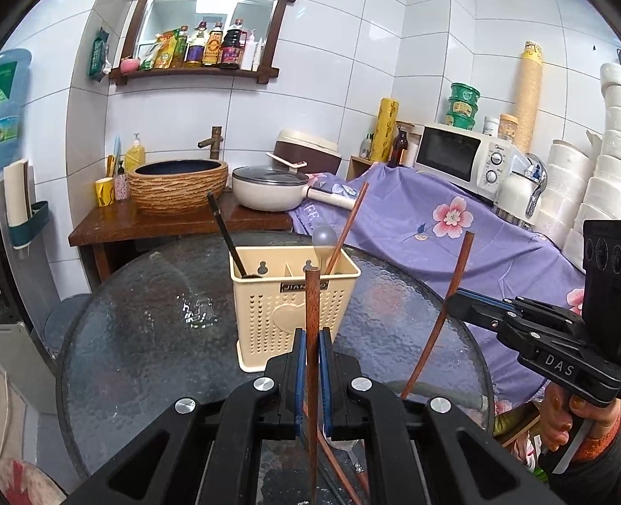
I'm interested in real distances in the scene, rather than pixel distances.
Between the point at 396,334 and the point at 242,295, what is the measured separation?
0.303 metres

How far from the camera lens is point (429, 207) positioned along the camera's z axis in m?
0.909

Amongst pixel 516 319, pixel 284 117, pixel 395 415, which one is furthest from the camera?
pixel 284 117

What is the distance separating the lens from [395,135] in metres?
1.181

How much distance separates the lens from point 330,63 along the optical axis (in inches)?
41.46

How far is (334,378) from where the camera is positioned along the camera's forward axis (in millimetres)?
78

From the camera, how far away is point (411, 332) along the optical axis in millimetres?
434

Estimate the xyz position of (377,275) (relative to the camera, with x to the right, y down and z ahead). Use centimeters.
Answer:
(16.5, 5.5, 61.2)

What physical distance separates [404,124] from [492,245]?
0.780 m

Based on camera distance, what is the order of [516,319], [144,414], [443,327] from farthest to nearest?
[443,327] → [144,414] → [516,319]

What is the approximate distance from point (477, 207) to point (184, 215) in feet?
3.249

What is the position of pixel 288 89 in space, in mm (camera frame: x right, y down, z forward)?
(-107, -795, 1058)

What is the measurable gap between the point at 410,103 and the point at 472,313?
1392 millimetres

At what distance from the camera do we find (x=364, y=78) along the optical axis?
45.64 inches

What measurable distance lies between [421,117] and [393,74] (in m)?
0.388

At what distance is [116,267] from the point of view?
2.402 ft

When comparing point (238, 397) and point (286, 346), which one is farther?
point (286, 346)

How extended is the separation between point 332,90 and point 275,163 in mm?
518

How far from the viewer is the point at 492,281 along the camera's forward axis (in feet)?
2.052

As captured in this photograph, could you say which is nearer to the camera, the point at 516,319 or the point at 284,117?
the point at 516,319

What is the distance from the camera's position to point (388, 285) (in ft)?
1.886

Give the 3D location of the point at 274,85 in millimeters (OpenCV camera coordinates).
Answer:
(-172, -802, 1021)
